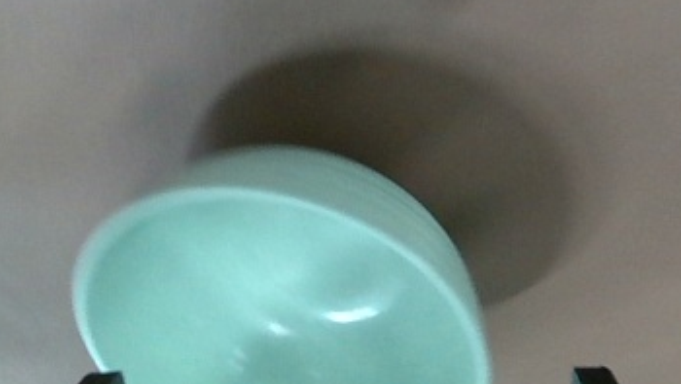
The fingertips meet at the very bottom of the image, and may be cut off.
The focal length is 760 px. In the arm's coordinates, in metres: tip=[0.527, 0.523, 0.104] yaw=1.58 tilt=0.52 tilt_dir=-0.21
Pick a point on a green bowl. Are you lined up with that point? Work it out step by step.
Green bowl: pixel (283, 316)
Going straight down, the gripper lands at: (382, 227)
Error right in the picture ≈ -0.042 m
Error up in the picture ≈ -0.075 m
Picture right, in the arm's axes = (cos(yaw), sin(yaw)) = (cos(1.58), sin(1.58)) = (-0.009, 1.000)
Picture up, in the arm's axes = (-sin(yaw), cos(yaw)) = (-1.000, -0.009)
Move = error right × picture right + error up × picture up = -0.042 × (-0.009, 1.000) + (-0.075) × (-1.000, -0.009) = (0.075, -0.041) m
Target = tip + move = (0.527, 0.523) + (0.075, -0.041) = (0.602, 0.482) m
Length of the move = √(0.075² + (-0.041)²) = 0.085 m
Lined up (within 0.02 m)? 0.085 ≥ 0.02, so no
